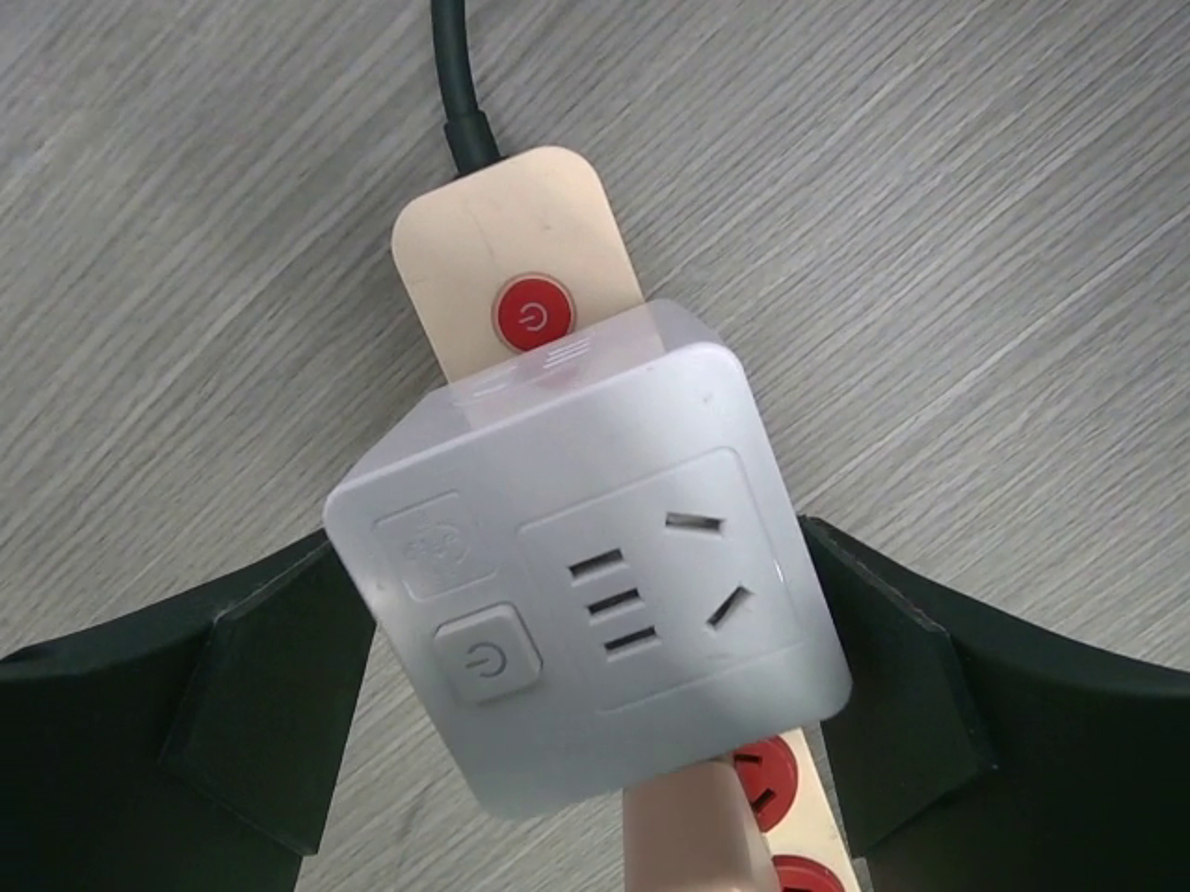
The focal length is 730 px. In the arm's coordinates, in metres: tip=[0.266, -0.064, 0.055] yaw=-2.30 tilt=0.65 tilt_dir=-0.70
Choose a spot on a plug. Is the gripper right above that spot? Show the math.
Plug: pixel (588, 597)
Spot straight below the gripper: (584, 532)
Gap right in the image ~ 0.003 m
Gap up in the image ~ 0.009 m (measured parallel to the ground, though from here the point appears below the landing spot)
Image right, in the arm's axes = (cos(yaw), sin(yaw)) = (cos(-2.30), sin(-2.30)) = (-0.666, -0.746)
Image up, in the arm's axes = (-sin(yaw), cos(yaw)) = (0.746, -0.666)
Move = gap right * image right + gap up * image up = 0.003 * (-0.666, -0.746) + 0.009 * (0.746, -0.666) = (0.005, -0.008) m
New position = tip + move = (0.266, -0.064) + (0.005, -0.008) = (0.271, -0.072) m
Length of the move = sqrt(0.005**2 + (-0.008)**2) = 0.009 m
Lined up (within 0.02 m)? 0.009 < 0.02, so yes
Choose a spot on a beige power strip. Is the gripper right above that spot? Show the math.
Beige power strip: pixel (488, 233)
Spot straight below the gripper: (584, 532)
Gap right in the image ~ -0.020 m
Gap up in the image ~ 0.060 m
Image right, in the arm's axes = (cos(yaw), sin(yaw)) = (cos(-2.30), sin(-2.30)) = (-0.666, -0.746)
Image up, in the arm's axes = (-sin(yaw), cos(yaw)) = (0.746, -0.666)
Move = gap right * image right + gap up * image up = -0.020 * (-0.666, -0.746) + 0.060 * (0.746, -0.666) = (0.058, -0.025) m
New position = tip + move = (0.266, -0.064) + (0.058, -0.025) = (0.324, -0.089) m
Length of the move = sqrt(0.058**2 + (-0.025)**2) = 0.063 m
Lined up (within 0.02 m)? 0.063 >= 0.02, so no
